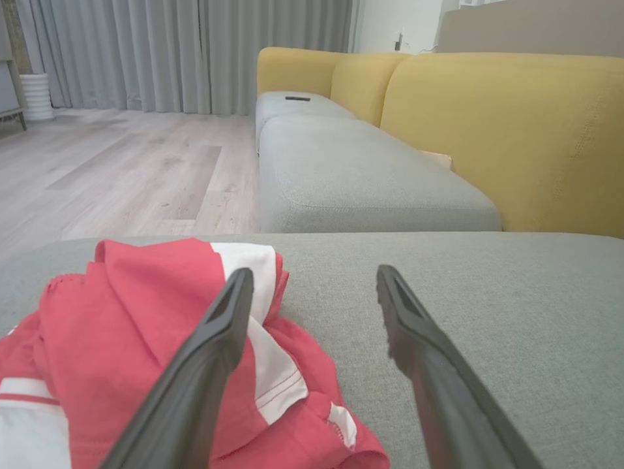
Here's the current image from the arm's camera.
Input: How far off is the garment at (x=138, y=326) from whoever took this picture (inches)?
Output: 6.2 in
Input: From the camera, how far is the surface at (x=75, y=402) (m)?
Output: 0.140 m
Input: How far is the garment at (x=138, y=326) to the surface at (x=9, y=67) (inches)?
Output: 121.6 in
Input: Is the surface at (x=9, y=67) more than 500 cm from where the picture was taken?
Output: no
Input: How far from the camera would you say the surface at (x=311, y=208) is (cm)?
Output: 68.6 cm
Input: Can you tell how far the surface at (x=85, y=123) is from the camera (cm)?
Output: 268.7 cm
